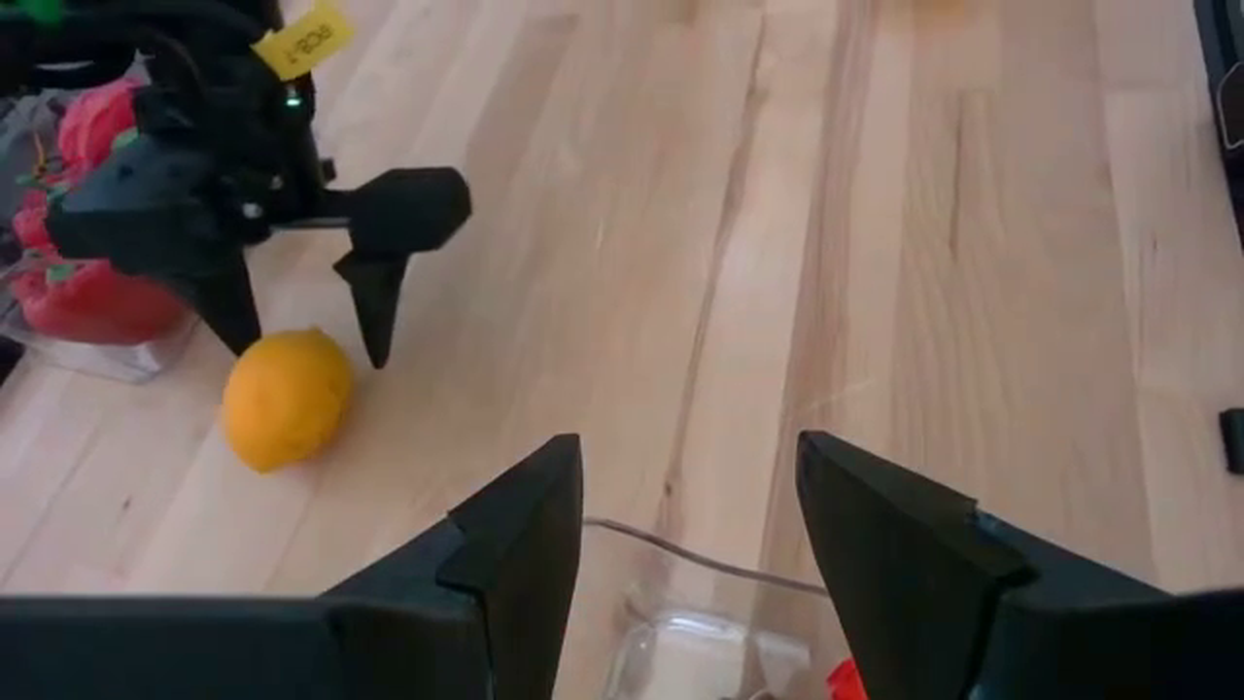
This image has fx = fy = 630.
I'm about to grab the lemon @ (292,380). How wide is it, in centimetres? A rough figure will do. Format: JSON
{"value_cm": 7}

